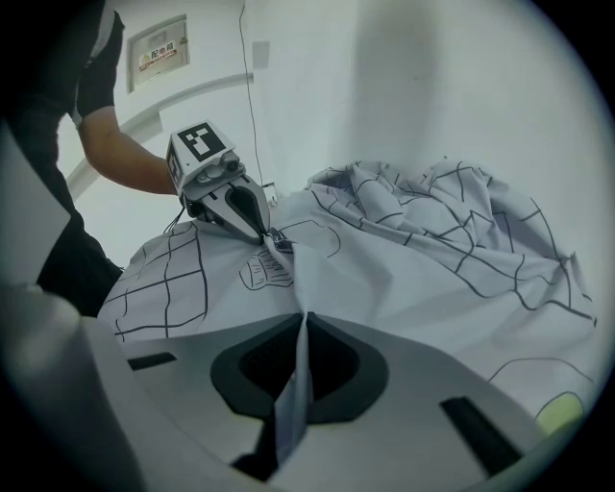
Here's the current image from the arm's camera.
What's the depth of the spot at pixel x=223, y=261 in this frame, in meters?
0.181 m
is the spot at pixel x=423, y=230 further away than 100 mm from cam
yep
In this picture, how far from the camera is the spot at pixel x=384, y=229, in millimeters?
170 mm
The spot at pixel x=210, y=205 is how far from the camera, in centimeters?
17.4 cm
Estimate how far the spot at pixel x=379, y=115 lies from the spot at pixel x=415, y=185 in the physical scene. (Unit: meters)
0.205 m
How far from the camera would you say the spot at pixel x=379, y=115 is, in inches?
10.0 in
